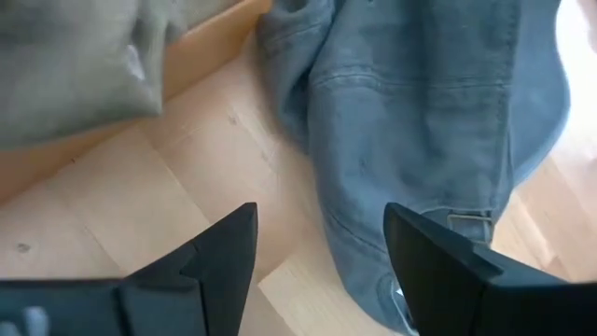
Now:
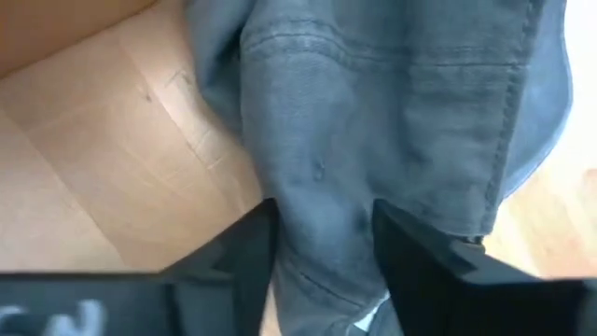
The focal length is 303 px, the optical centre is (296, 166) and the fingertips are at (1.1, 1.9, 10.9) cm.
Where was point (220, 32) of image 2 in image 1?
[294, 74]
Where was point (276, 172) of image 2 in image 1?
[332, 169]
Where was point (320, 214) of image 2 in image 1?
[365, 196]
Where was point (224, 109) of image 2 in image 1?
[292, 127]
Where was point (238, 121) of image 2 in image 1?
[304, 135]
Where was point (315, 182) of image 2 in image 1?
[361, 175]
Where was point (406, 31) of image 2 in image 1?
[423, 64]
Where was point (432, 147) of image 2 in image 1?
[447, 145]
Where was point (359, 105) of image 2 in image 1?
[392, 118]
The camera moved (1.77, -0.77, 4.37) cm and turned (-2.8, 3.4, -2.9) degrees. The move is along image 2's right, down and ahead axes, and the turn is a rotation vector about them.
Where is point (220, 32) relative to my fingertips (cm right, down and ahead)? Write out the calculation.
Match in image 1: (294, 74)
Lens distortion: small
With the camera's turn undone = (294, 74) rotated by (2.8, -3.4, 2.9) degrees = (281, 57)
Shift in x = 281 - 220 = 61 px
Pixels from centre = 281 - 296 = -15 px
Depth = (focal length × move right - pixels from centre × move ahead) / shift = (303 × 1.77 - (-15) × 4.37) / 61 = (536.31 - (-65.55)) / 61 = 601.86 / 61 = 9.9 cm
Right of the camera = (x - centre x) × depth / focal length = (220 - 296) × 9.9 / 303 = -2.5 cm
Down from the camera = (y - centre y) × depth / focal length = (32 - 166) × 9.9 / 303 = -4.4 cm
From the fingertips = (right, down, depth) - fingertips = (-2.5, -4.4, 9.9) - (1.1, 1.9, 10.9) = (-3.6, -6.3, -1.0) cm
Between the fingers? no
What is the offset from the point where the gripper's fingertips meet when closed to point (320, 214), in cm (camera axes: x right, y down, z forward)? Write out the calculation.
Match in image 1: (365, 196)
Lens distortion: small
With the camera's turn undone = (365, 196) rotated by (2.8, -3.4, 2.9) degrees = (345, 184)
Shift in y = 184 - 214 = -30 px
Pixels from centre = 184 - 166 = 18 px
Depth = (focal length × move down - pixels from centre × move ahead) / shift = (303 × (-0.77) - 18 × 4.37) / (-30) = (-233.31 - 78.66) / (-30) = -311.97 / (-30) = 10.4 cm
Right of the camera = (x - centre x) × depth / focal length = (320 - 296) × 10.4 / 303 = 0.8 cm
Down from the camera = (y - centre y) × depth / focal length = (214 - 166) × 10.4 / 303 = 1.6 cm
From the fingertips = (right, down, depth) - fingertips = (0.8, 1.6, 10.4) - (1.1, 1.9, 10.9) = (-0.3, -0.3, -0.5) cm
Between the fingers? yes
